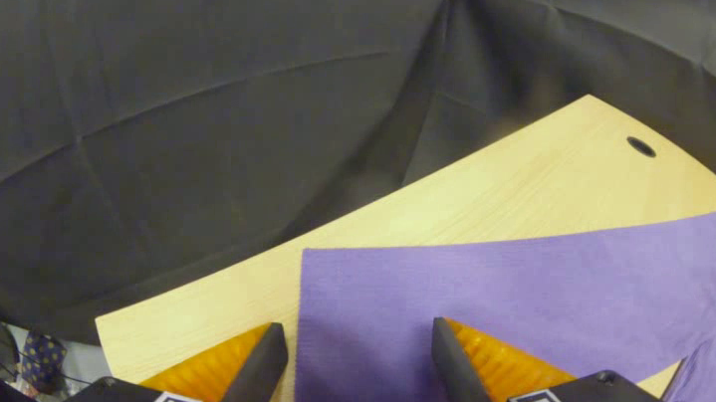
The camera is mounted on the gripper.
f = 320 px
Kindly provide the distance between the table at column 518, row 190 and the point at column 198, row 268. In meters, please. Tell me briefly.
Close to 0.724 m.

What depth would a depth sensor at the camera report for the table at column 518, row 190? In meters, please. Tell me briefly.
Its depth is about 0.247 m.

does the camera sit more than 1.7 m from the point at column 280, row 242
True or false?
false

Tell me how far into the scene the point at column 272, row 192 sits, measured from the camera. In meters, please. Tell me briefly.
About 0.712 m.

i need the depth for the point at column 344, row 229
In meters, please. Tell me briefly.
About 0.206 m.

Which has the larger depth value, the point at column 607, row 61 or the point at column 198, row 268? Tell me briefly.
The point at column 198, row 268, I'd say.

